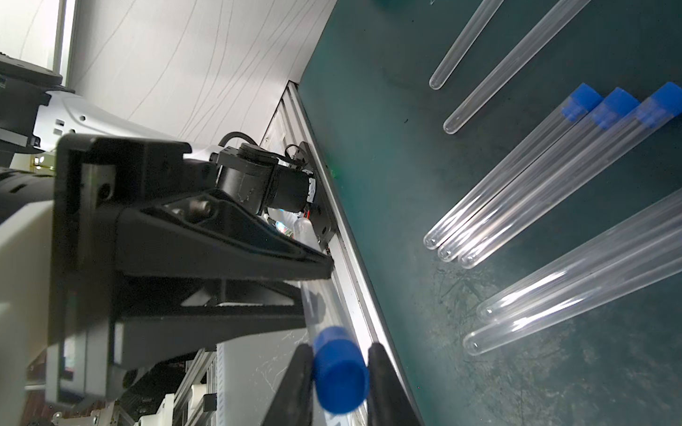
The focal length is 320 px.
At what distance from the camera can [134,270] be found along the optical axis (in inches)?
4.49

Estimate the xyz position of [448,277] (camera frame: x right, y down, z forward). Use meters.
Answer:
(0.089, 0.049, 0.270)

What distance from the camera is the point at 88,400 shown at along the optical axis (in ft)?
0.394

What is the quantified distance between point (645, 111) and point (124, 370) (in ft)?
0.914

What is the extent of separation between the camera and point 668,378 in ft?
0.532

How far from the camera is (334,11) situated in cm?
55.7

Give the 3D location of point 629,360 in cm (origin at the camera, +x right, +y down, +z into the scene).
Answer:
(14.9, 7.1, 17.4)

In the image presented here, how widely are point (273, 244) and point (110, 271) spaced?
2.32 inches

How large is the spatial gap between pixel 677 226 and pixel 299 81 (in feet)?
2.073

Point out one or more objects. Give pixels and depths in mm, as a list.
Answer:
- blue stopper [338, 376]: 85 mm

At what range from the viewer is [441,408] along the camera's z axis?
0.257 meters

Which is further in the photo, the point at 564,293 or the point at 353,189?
the point at 353,189

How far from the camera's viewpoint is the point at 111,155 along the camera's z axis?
0.117 m

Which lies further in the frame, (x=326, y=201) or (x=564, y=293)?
(x=326, y=201)

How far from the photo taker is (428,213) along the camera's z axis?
0.977 ft

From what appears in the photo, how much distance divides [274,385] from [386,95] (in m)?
0.406

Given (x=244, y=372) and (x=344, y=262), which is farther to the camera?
(x=244, y=372)

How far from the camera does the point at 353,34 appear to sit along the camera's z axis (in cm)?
48.0
